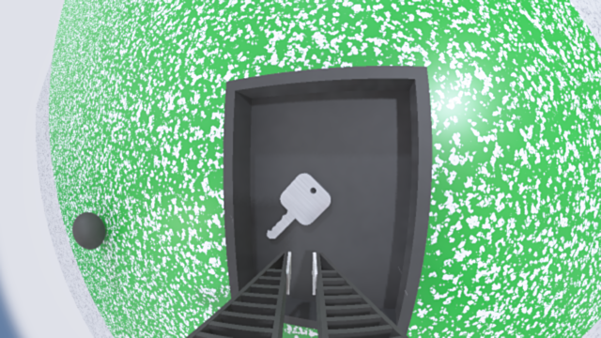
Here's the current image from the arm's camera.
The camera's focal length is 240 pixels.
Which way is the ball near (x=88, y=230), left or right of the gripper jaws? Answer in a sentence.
To line up with the ball near (x=88, y=230), the gripper must shift left.

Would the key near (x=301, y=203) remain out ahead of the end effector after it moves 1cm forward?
yep

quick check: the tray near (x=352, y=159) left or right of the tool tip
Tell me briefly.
Measured against the claw, the tray near (x=352, y=159) lies right.

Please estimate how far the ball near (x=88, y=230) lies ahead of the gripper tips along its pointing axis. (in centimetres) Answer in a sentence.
The forward distance from the fingertips along the tool axis to the ball near (x=88, y=230) is 6.3cm.

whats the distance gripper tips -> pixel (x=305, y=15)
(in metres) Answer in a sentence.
The Euclidean distance from the gripper fingertips to pixel (x=305, y=15) is 0.166m.

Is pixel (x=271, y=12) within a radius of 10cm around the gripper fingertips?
nope

